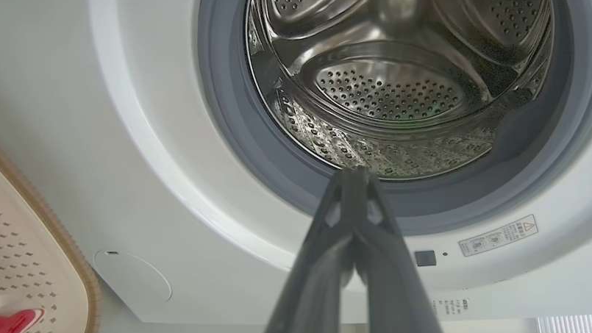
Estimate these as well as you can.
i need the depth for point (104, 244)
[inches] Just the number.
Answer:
20.2
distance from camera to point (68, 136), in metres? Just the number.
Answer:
0.414
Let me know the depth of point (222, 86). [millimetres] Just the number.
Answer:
352
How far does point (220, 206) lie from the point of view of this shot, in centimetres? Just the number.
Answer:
43.9
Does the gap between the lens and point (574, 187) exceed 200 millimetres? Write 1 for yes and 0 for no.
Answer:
1
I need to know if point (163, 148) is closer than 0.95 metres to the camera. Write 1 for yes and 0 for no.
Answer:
1
